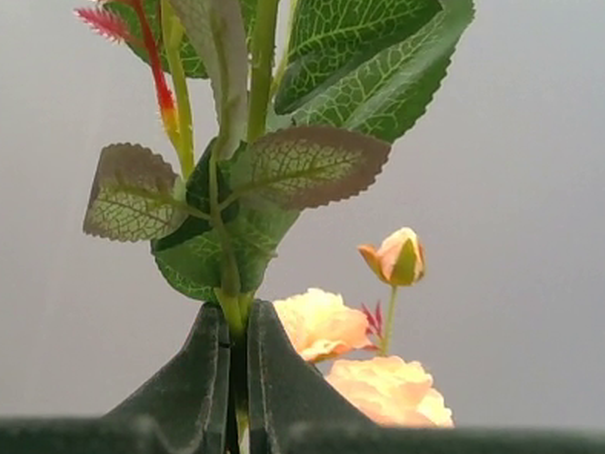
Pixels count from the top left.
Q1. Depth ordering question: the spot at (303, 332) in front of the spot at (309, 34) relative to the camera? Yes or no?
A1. No.

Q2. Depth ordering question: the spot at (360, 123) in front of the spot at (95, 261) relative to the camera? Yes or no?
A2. Yes.

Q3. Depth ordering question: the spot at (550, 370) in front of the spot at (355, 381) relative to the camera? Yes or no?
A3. No.

